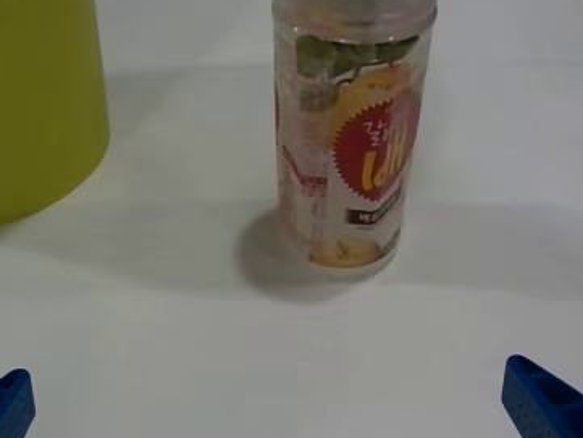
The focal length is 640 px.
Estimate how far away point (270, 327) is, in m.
0.314
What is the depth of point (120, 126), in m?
0.438
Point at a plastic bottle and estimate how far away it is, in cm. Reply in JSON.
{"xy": [356, 54], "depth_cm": 24.4}
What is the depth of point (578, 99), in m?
0.447
